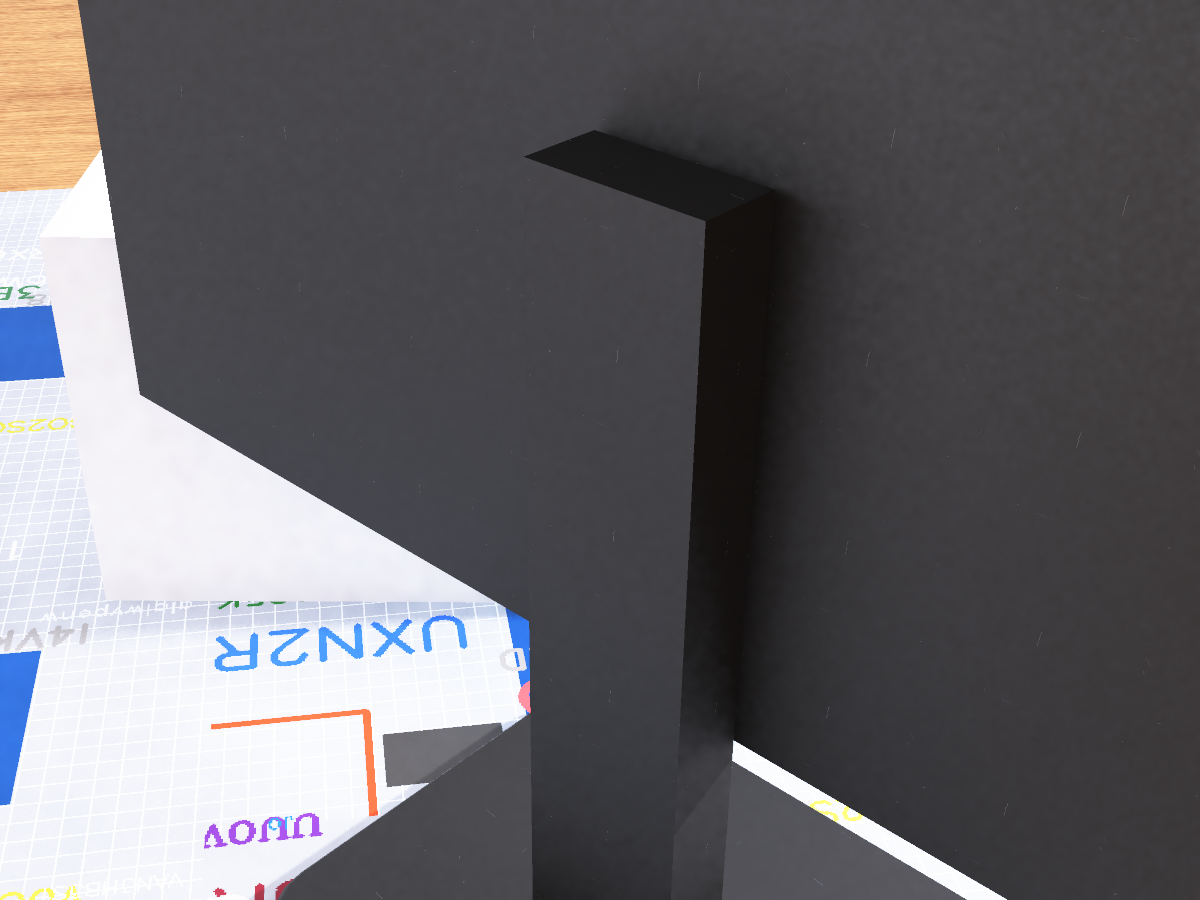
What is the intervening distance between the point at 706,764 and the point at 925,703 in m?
0.07

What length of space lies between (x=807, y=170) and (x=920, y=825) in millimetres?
172

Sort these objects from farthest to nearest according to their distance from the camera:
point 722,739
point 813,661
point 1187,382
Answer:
point 722,739 > point 813,661 > point 1187,382

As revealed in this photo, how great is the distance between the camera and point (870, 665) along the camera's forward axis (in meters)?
0.40

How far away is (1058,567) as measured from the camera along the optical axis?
1.147 feet

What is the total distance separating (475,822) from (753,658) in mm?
177

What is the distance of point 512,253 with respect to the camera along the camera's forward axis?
432 mm

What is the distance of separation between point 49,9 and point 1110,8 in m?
4.82

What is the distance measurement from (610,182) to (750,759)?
0.31 m

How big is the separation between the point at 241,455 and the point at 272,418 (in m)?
0.10

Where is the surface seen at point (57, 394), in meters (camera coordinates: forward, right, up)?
(0.840, -0.286, 0.029)

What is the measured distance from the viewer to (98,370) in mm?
630

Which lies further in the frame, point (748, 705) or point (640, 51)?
point (748, 705)

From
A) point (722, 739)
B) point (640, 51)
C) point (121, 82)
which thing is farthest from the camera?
point (121, 82)

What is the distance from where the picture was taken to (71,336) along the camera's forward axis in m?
0.62

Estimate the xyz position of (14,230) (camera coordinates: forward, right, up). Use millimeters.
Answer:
(1020, -374, 140)

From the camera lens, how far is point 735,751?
61.2cm

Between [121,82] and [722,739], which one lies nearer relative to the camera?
[722,739]

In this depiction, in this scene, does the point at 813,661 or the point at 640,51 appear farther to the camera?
the point at 813,661

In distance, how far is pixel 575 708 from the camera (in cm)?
44.8

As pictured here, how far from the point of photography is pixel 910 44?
324 mm

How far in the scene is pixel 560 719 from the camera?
1.494 feet

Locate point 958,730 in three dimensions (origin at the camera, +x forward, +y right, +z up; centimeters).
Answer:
(38.9, 8.7, -6.8)
